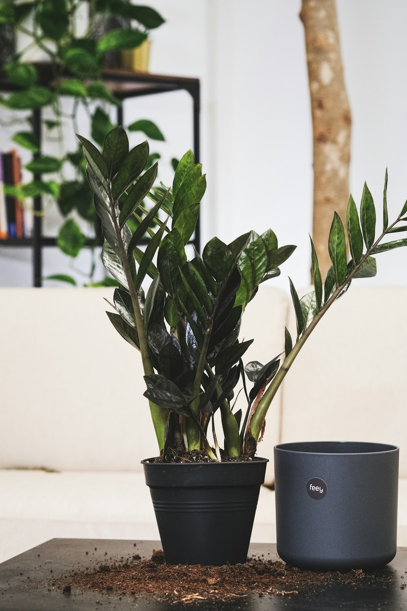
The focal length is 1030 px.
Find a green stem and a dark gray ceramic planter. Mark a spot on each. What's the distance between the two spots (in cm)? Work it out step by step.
Green stem: pixel (140, 328), depth ≈ 141.8 cm
Dark gray ceramic planter: pixel (336, 503), depth ≈ 138.7 cm
Difference in the image plane ≈ 35.4 cm
Depth difference = 141.8 - 138.7 = 3.1 cm
Total distance = √(difference in the image plane² + depth difference²) = √(35.4² + 3.1²) = 35.5 cm
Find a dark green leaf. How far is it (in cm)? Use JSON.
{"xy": [337, 249], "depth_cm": 146.5}
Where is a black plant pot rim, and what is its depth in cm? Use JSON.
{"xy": [204, 473], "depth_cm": 137.7}
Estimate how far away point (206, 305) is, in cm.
135.7
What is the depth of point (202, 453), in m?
1.423
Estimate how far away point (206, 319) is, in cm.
137.9
